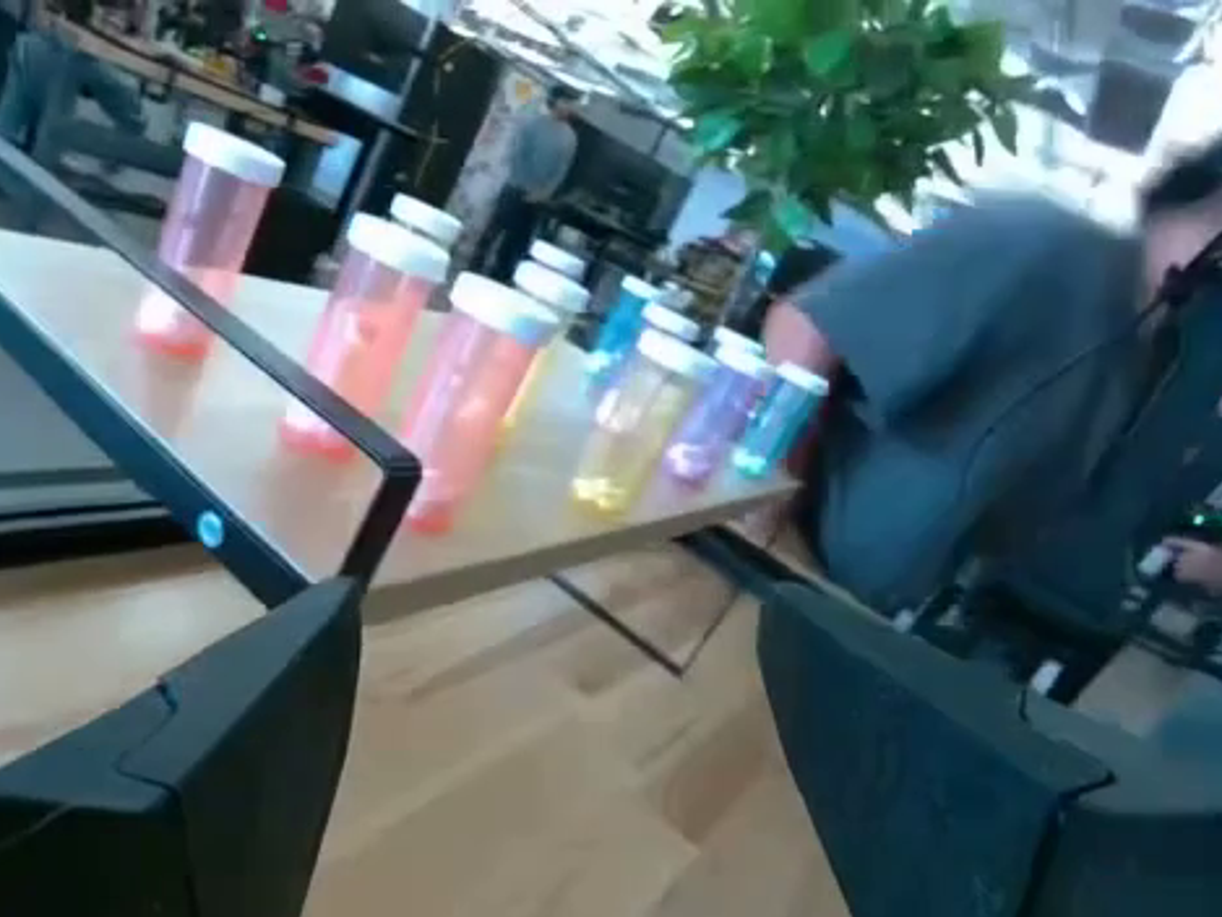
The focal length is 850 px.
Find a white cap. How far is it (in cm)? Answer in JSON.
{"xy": [230, 155], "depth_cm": 22.7}
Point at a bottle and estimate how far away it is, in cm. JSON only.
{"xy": [498, 326], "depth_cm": 19.2}
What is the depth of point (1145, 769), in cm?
6.2
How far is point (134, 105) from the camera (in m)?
3.37
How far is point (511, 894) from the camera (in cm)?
32.1
